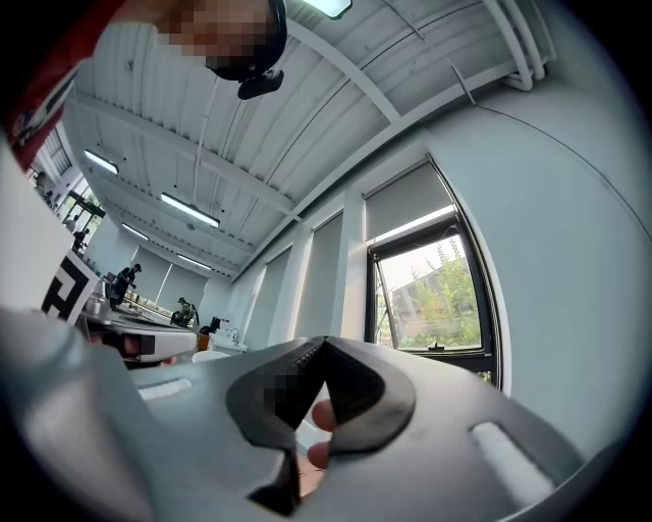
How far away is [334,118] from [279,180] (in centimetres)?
104.4

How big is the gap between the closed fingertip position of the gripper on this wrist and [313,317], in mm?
1370

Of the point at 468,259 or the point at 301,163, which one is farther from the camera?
the point at 301,163

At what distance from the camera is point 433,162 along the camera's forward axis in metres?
0.99

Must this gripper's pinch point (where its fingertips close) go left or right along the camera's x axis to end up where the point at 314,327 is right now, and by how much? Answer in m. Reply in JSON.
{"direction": "left", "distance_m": 0.097}

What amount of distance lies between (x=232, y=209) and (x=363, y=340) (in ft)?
9.21

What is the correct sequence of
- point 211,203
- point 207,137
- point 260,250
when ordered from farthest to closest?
point 260,250 → point 211,203 → point 207,137

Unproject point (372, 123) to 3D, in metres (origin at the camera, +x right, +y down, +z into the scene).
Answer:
(0.438, -1.296, 1.143)

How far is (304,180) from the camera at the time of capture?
184.2cm

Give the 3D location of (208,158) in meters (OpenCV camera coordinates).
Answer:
(-1.484, -1.295, 1.455)

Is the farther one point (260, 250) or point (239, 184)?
point (260, 250)

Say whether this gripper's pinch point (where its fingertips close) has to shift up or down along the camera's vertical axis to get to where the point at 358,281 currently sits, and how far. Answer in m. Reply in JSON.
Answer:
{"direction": "down", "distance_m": 0.090}

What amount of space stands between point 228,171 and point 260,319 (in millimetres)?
2264

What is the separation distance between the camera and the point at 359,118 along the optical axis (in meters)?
1.13

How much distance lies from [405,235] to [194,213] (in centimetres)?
298.1

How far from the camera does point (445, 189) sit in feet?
2.79

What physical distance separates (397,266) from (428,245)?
0.29m

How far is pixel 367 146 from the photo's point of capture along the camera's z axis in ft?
3.91

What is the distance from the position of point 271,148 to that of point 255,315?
2.69 m

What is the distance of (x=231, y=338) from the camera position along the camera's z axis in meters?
2.35

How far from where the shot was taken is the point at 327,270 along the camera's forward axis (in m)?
1.52

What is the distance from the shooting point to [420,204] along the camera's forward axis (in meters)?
0.98

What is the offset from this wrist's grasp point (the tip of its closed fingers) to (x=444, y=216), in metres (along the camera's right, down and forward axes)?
(0.768, -0.338, 0.722)

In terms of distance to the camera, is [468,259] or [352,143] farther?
[352,143]

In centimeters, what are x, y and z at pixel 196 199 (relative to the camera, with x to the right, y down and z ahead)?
(-237.7, -113.1, 222.6)

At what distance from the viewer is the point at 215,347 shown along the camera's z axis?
179.1cm

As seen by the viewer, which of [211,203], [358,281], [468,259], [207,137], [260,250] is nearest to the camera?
[468,259]
